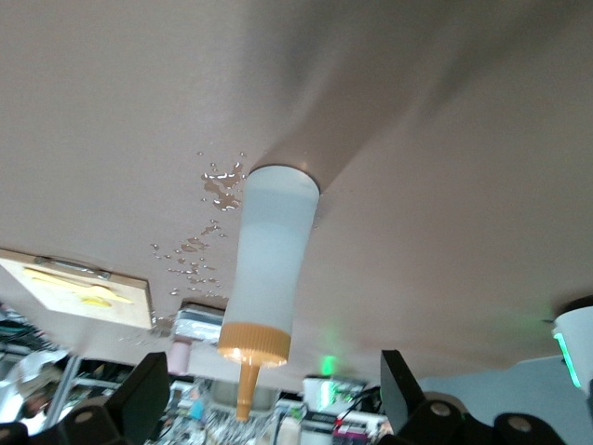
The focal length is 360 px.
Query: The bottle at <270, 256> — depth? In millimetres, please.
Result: Maybe 281 millimetres.
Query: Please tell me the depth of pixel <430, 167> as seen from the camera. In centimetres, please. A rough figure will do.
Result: Maybe 30 centimetres.
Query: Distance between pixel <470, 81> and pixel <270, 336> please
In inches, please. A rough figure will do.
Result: ~8 inches
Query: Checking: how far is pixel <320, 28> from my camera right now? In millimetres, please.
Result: Estimated at 207 millimetres.
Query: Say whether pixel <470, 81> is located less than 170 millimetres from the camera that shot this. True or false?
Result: False
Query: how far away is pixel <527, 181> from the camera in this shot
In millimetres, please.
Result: Roughly 294 millimetres.
